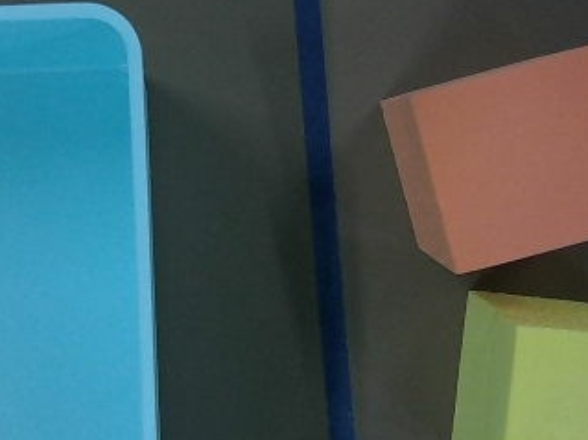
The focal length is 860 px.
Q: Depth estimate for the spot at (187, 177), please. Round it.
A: 33 centimetres
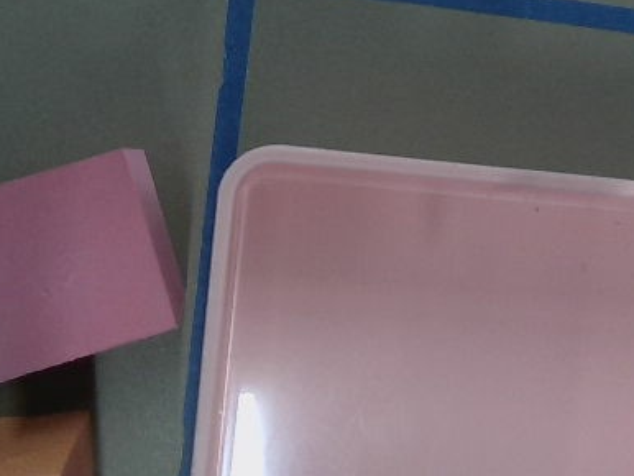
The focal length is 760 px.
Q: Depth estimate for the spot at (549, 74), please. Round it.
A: 31 centimetres
